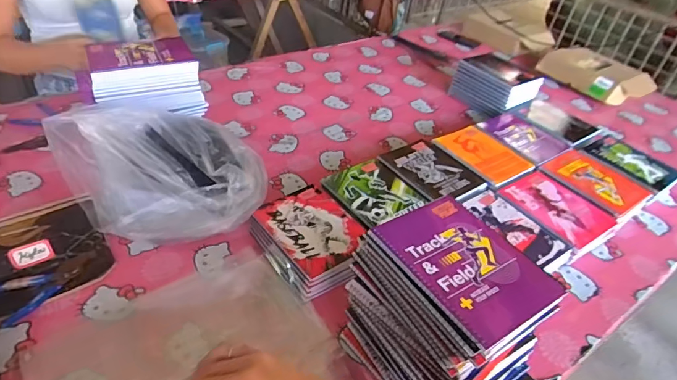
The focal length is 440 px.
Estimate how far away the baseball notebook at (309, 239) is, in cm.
80.2
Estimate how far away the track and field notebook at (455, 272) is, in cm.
53.1
